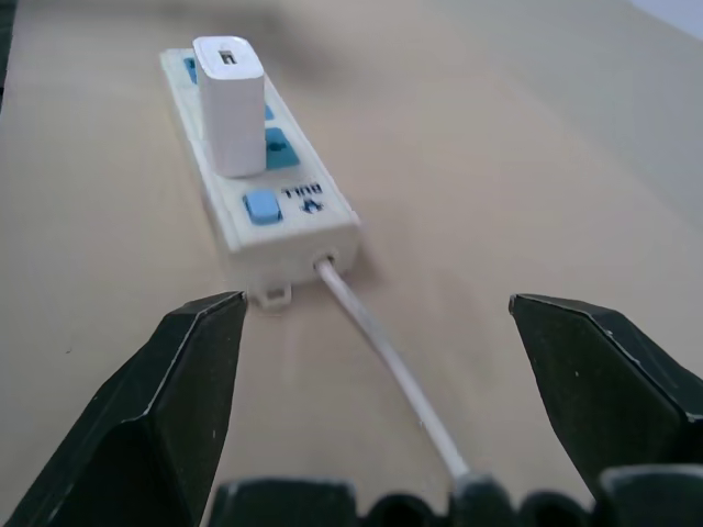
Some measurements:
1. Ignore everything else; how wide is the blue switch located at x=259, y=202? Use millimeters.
13mm.
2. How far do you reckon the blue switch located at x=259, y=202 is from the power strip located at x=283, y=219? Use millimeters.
12mm.
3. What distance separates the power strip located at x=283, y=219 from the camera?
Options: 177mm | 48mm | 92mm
177mm
